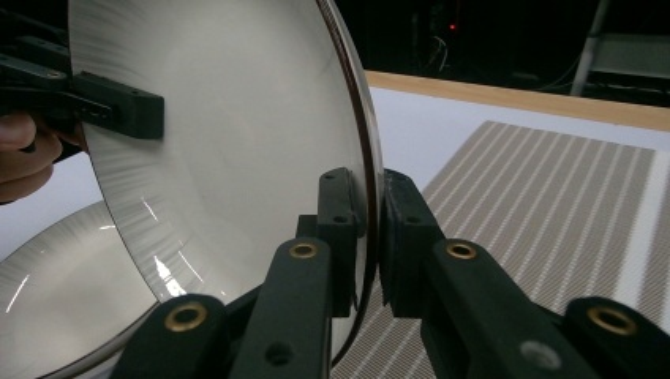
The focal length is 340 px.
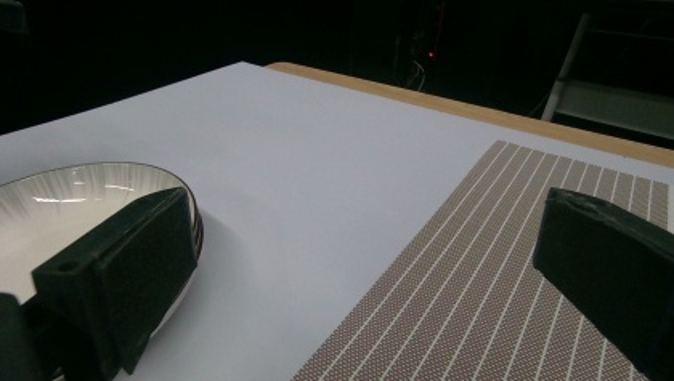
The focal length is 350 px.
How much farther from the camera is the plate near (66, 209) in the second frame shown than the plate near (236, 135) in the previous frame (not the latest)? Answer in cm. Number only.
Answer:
10.9
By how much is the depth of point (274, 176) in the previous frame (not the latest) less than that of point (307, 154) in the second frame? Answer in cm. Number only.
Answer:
22.6
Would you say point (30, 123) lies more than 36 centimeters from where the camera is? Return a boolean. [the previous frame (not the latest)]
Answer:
false
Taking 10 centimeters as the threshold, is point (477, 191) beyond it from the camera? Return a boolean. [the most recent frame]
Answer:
true
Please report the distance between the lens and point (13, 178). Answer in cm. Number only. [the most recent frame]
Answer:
33.9
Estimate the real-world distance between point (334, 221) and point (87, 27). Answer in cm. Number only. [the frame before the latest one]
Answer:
17.3
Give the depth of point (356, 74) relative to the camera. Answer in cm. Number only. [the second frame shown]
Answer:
157.5
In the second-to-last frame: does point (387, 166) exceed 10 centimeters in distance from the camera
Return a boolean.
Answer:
true
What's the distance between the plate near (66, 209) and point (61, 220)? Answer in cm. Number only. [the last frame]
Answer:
0.9
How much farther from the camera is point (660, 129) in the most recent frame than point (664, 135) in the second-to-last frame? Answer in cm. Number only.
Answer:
97.7
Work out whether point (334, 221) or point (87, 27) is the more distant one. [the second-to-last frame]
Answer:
point (87, 27)
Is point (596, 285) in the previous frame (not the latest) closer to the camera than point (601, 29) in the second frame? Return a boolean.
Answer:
true
